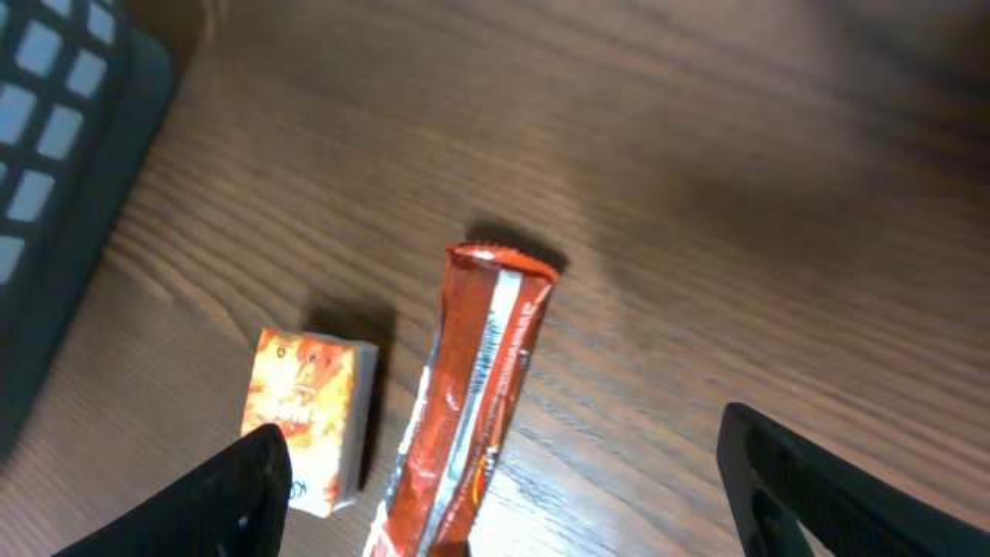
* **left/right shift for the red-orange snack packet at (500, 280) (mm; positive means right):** 4
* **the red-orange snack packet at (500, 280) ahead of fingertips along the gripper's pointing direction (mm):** 121
